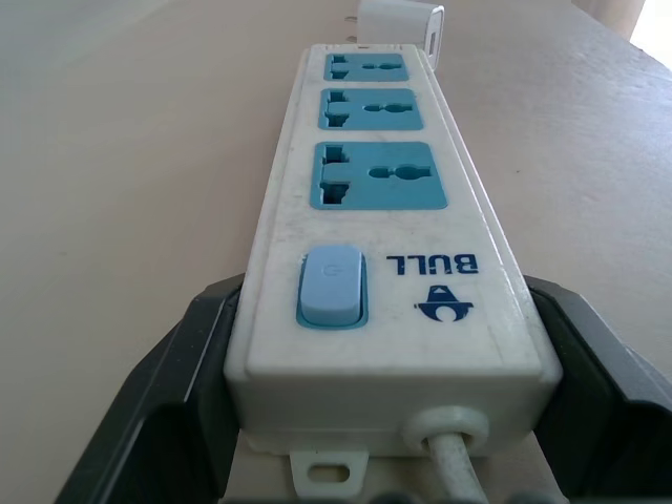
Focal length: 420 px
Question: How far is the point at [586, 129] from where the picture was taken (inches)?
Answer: around 7.6 inches

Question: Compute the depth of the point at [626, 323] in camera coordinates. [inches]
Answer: around 4.4 inches

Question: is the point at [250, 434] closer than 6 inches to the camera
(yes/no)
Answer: yes

